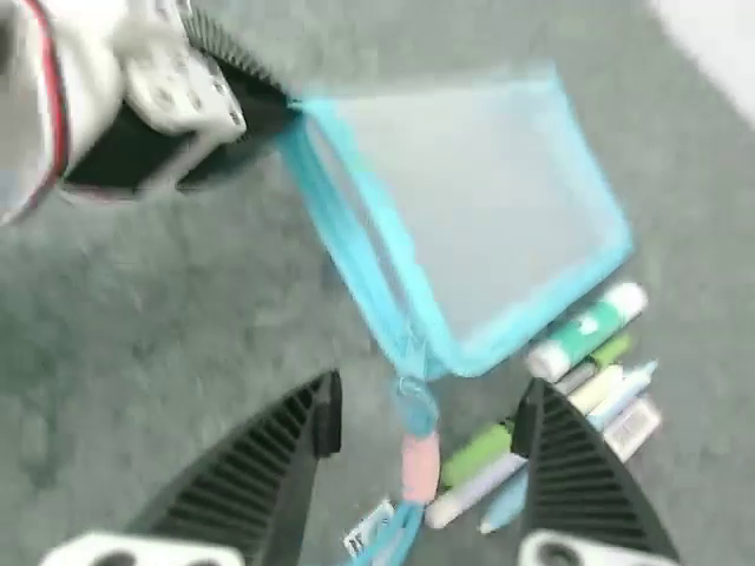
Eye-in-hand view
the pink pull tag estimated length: 3 centimeters
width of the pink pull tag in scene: 2 centimeters
